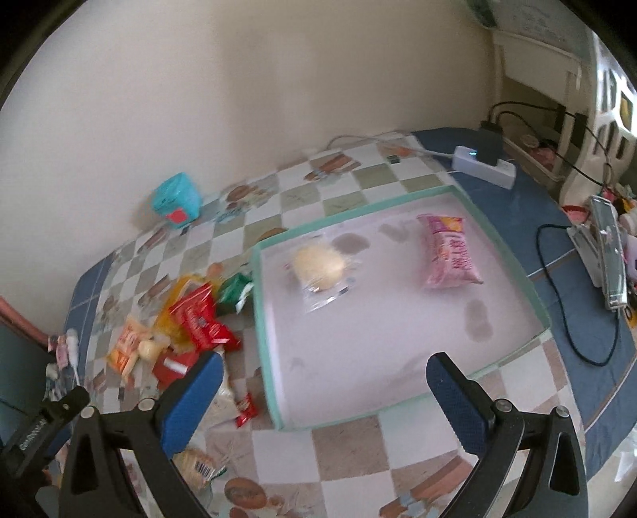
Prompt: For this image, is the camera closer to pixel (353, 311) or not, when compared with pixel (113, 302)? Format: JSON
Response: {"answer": true}

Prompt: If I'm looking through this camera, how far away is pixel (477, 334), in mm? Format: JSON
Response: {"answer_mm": 213}

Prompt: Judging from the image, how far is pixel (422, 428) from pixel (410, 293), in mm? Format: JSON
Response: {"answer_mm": 143}

